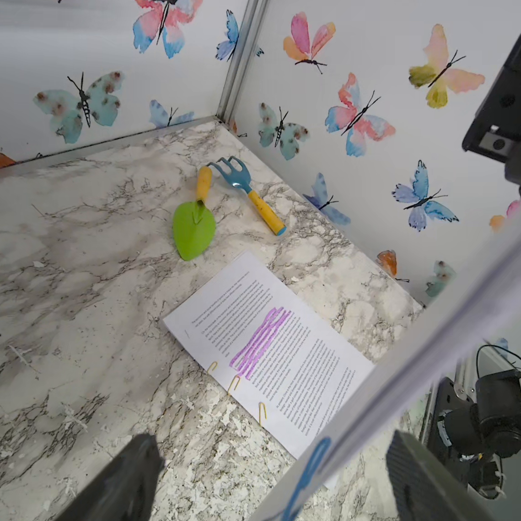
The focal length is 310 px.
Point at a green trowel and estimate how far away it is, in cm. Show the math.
Position in the image: (194, 219)
Edges: (174, 213), (211, 213)
Apparent size = 211 − 174 = 37 px
Physical size ≈ 6.1 cm
Depth = focal length × physical size / apparent size = 310 × 6.1 / 37 = 51.1 cm
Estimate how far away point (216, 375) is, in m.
0.407
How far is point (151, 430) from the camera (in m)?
0.343
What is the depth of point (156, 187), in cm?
55.5
